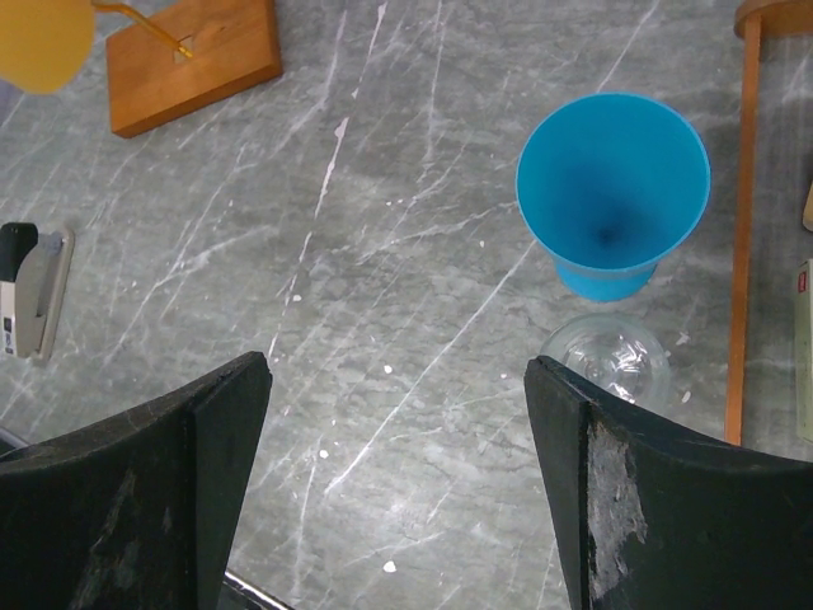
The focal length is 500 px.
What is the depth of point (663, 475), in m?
0.07
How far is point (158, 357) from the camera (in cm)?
50.9
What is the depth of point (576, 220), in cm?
31.6
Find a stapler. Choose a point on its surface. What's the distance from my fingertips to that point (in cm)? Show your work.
Where the fingertips would meet: pixel (405, 358), depth ~ 14.9 cm
Stapler: pixel (34, 259), depth ~ 54.1 cm
Ahead = object depth - fingertip depth = 54.1 - 14.9 = 39.2 cm
Right of the fingertips ~ -41.5 cm
Down from the fingertips ~ -6.2 cm
Straight-line distance = sqrt(ahead**2 + right**2 + down**2) = sqrt(39.2**2 + (-41.5)**2 + (-6.2)**2) = 57.4 cm
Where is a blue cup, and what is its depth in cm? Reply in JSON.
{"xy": [614, 172], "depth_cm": 28.7}
